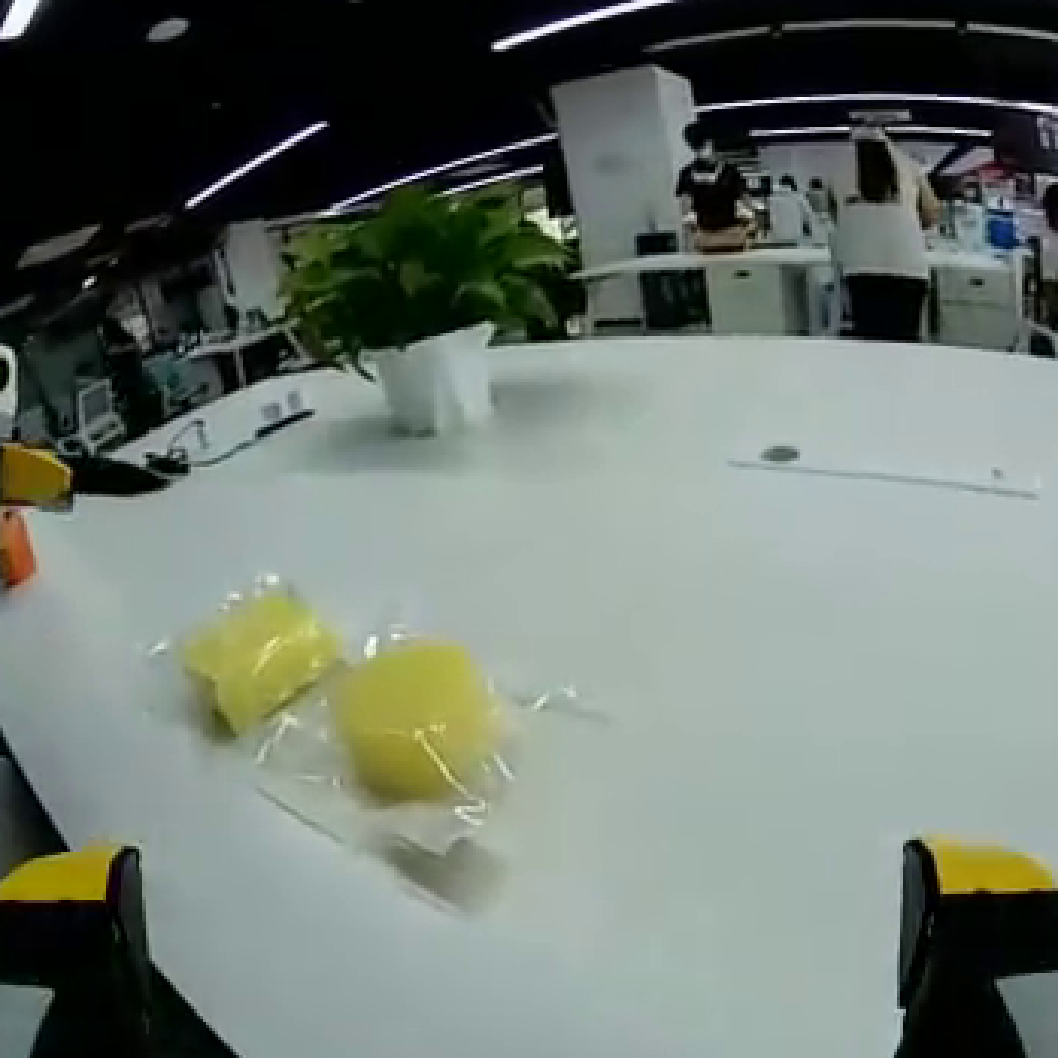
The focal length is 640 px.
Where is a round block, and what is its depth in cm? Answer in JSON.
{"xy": [413, 716], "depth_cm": 28.5}
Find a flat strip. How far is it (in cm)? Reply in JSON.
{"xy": [883, 474], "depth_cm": 49.3}
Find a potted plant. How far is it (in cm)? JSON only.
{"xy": [428, 283], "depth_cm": 68.5}
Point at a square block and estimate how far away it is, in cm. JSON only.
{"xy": [259, 656], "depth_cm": 36.8}
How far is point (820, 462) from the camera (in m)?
0.534
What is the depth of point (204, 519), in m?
0.733
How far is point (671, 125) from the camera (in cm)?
437.4
